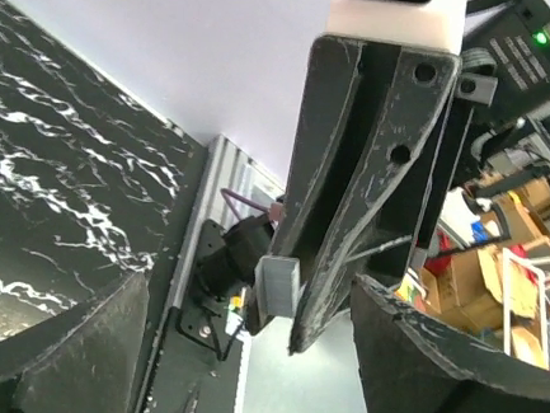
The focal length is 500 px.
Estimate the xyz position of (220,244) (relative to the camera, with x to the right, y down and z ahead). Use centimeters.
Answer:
(-8.1, 5.7, 72.9)

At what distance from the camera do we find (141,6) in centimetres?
73.1

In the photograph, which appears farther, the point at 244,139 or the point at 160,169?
the point at 244,139

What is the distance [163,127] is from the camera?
0.794 meters

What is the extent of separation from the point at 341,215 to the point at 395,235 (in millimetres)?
44

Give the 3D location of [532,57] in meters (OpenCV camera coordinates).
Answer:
(0.126, -0.073, 0.249)

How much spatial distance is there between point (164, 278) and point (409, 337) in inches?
22.47

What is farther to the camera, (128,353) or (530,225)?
(530,225)

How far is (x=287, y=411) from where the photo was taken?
670mm

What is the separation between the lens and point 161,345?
0.575 metres

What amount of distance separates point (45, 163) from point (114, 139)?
129mm

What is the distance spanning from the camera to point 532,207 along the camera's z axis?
11.340 feet

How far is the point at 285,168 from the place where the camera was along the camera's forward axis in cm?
95.3

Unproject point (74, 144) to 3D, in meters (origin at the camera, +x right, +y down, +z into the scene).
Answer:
(-0.263, -0.081, 0.637)

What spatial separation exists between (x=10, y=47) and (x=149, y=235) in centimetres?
30.9

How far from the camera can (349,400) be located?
78.0 cm

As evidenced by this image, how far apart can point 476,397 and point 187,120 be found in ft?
2.782

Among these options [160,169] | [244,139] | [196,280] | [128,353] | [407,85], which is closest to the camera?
[128,353]

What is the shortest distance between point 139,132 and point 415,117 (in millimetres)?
616

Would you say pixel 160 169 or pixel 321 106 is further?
pixel 160 169

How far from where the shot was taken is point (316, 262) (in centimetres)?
17.4

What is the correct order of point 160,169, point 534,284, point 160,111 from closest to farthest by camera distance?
point 160,169, point 160,111, point 534,284

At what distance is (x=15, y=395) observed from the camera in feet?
0.218
